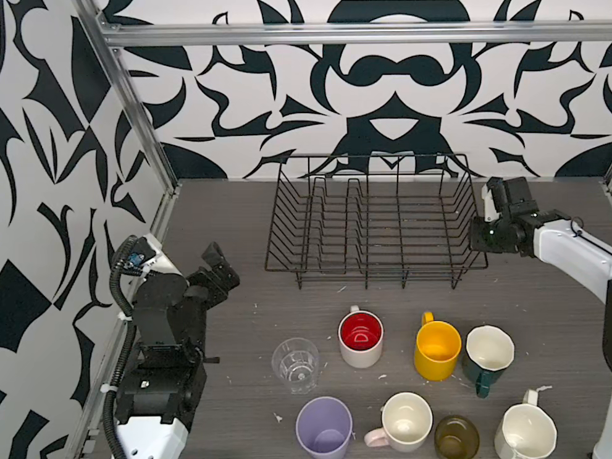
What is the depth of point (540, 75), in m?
1.057
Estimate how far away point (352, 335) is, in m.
0.943
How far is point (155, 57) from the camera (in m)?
1.016
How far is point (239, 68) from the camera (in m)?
1.029
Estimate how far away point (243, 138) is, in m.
1.188
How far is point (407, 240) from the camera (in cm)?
109.6
